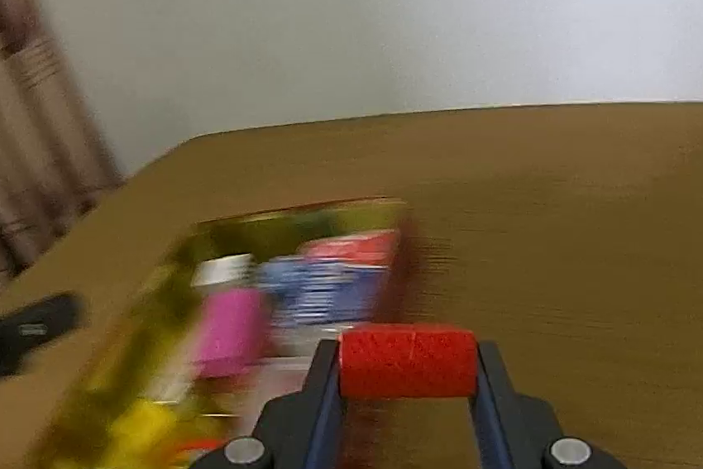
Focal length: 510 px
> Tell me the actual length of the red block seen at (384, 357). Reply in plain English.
close to 3.1 centimeters
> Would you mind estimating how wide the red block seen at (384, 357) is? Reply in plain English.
roughly 1.7 centimeters
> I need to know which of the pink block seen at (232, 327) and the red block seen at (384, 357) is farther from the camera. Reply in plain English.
The pink block lies farther out.
